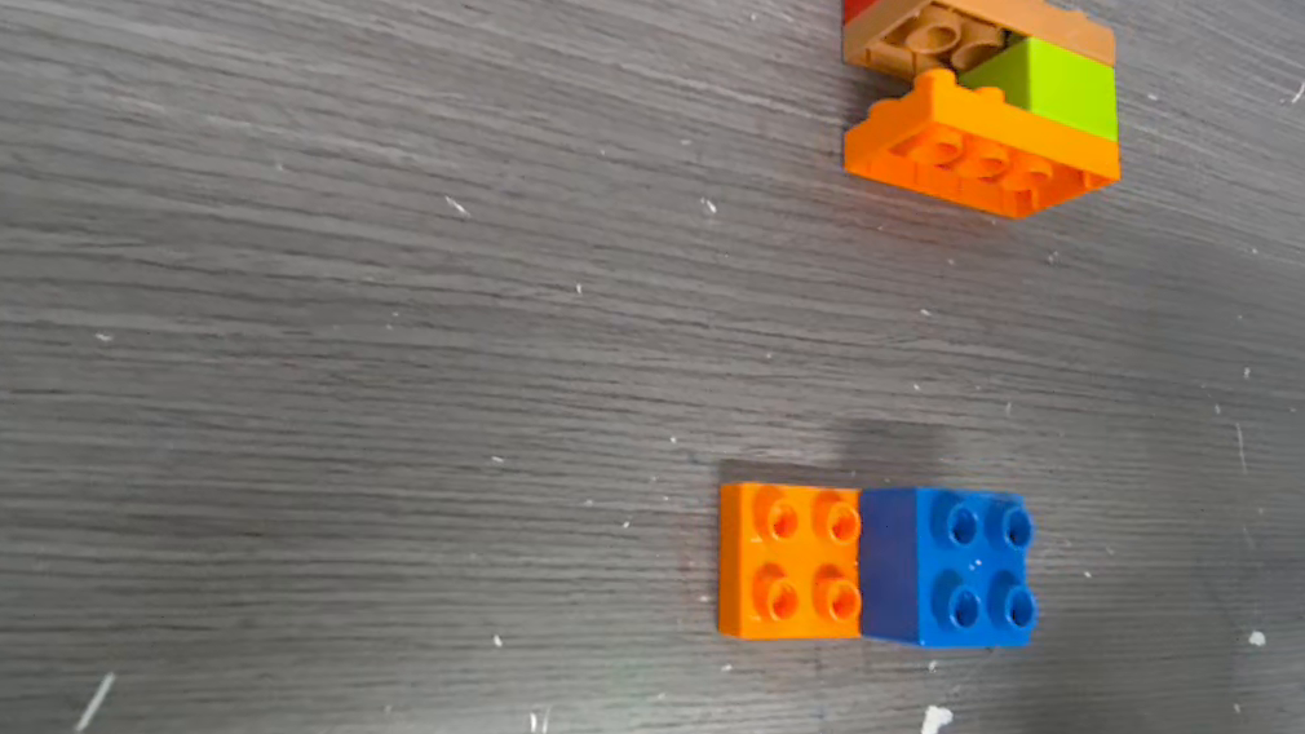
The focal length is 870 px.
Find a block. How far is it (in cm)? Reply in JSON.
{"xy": [791, 533], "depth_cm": 18.7}
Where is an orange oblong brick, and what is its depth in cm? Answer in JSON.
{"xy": [946, 140], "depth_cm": 20.9}
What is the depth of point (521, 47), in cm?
18.9
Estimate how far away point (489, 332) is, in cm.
17.8
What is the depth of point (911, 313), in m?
0.229
